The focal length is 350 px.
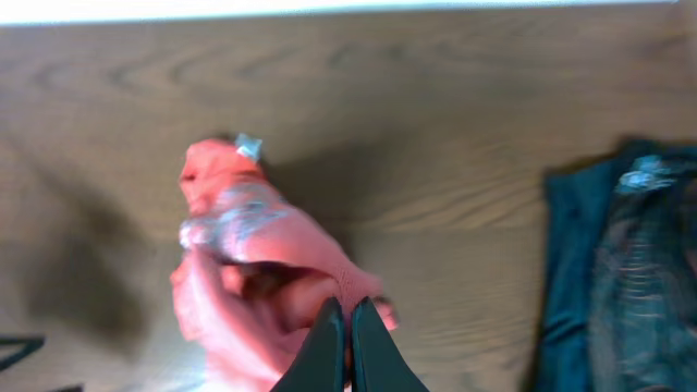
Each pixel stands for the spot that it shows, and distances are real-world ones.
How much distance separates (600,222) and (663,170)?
0.106 meters

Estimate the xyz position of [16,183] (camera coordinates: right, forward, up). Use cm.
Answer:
(-46.6, 49.7, 1.5)

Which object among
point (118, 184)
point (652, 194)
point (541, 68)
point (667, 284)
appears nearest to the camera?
point (667, 284)

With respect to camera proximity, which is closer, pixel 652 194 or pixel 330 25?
pixel 652 194

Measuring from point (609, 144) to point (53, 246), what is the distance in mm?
790

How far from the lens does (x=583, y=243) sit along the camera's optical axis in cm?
44.2

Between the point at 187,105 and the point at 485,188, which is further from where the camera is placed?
the point at 187,105

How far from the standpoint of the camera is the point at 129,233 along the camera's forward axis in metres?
0.480

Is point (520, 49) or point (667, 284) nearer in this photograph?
point (667, 284)

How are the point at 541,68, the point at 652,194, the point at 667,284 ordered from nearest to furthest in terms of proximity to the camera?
the point at 667,284
the point at 652,194
the point at 541,68

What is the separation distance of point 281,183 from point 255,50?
8.51 inches

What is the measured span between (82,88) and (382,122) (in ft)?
1.494

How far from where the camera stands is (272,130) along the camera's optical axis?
511mm

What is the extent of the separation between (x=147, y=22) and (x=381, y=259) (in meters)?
0.514

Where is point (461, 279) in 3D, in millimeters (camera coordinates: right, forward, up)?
(152, 463, -112)

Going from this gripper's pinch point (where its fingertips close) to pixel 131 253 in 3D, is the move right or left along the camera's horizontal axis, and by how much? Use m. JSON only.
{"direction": "left", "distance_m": 0.289}

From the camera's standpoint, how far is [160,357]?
445 millimetres

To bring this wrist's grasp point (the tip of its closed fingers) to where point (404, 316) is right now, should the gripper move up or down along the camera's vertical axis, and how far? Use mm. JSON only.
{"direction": "down", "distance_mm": 122}

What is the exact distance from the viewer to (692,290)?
388 millimetres

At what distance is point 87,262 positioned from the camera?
0.472 metres

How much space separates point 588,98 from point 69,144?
765 millimetres

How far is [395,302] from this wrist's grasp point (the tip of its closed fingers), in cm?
38.4

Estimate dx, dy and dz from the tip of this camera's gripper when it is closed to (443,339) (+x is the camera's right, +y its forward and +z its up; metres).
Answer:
(0.125, 0.352, -0.149)

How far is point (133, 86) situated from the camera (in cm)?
52.8

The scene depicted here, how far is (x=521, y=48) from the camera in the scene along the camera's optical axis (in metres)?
0.537

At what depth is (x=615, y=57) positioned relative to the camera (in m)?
0.532

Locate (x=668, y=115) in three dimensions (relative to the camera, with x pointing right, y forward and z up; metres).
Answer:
(0.471, 0.511, 0.114)
